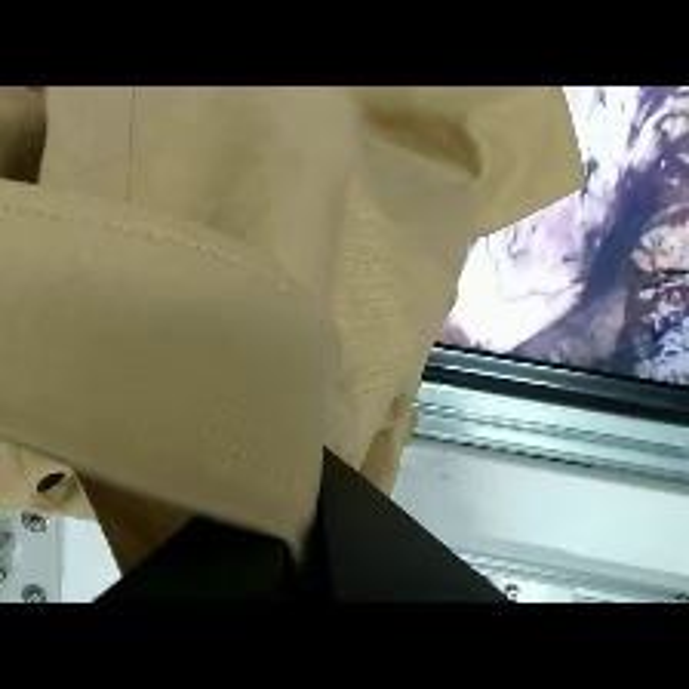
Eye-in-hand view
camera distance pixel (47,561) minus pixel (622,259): 123 mm
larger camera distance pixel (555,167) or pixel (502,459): Pixel (502,459)
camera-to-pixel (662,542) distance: 492 mm
